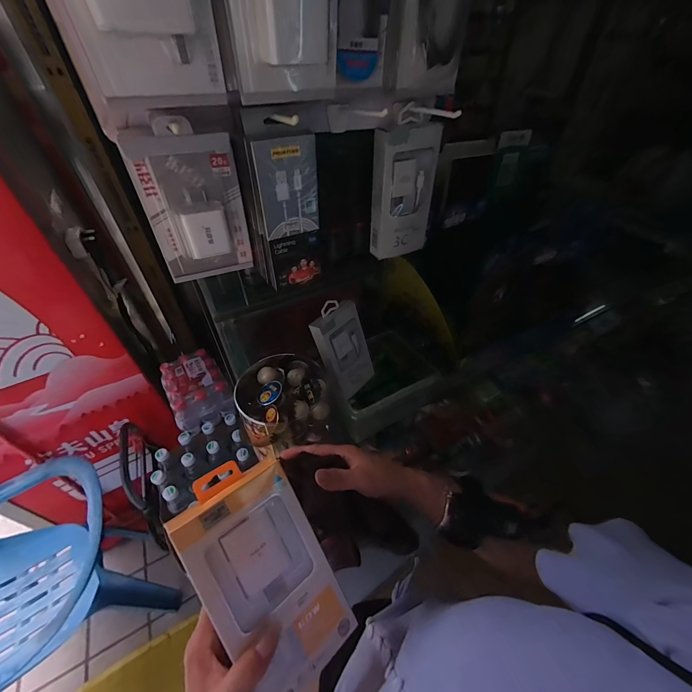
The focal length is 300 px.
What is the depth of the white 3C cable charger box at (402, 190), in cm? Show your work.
Endpoints: (409, 124), (403, 255)
Real span ≈ 19.5 cm
Span in pixels = √((409 - 403)² + (255 - 124)²) = 131 px
Distance from the camera = focal length × real span / span in pixels = 300 × 19.5 / 131 = 44.7 cm
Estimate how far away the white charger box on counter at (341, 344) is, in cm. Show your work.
Endpoints: (327, 300), (354, 394)
Real span ≈ 18.3 cm
Span in pixels = √((354 - 327)² + (394 - 300)²) = 98 px
Distance from the camera = focal length × real span / span in pixels = 300 × 18.3 / 98 = 56.0 cm
